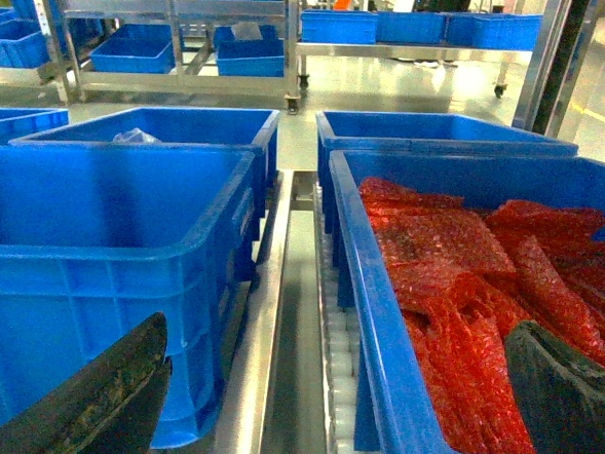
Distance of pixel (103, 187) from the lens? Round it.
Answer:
I'd estimate 55 centimeters.
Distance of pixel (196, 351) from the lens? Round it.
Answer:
I'd estimate 30 centimeters.
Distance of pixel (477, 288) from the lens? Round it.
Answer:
I'd estimate 37 centimeters.
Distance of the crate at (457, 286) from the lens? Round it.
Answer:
I'd estimate 36 centimeters.
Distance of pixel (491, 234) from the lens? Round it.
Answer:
I'd estimate 46 centimeters.
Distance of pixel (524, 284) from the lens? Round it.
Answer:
I'd estimate 41 centimeters.
